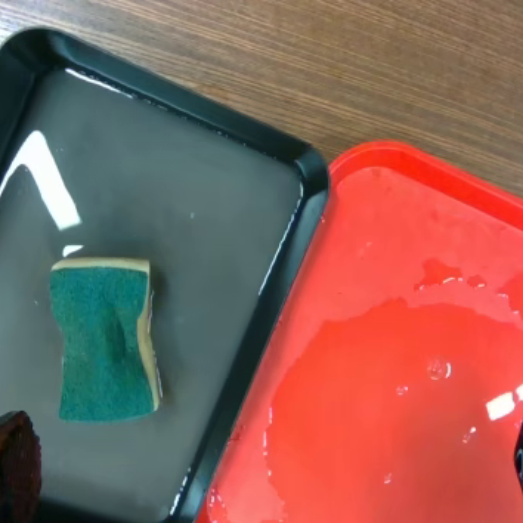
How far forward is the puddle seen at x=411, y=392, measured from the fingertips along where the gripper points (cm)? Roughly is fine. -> about 19 cm
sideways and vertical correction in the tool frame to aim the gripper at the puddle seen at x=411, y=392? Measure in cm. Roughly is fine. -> right by 9 cm, down by 15 cm
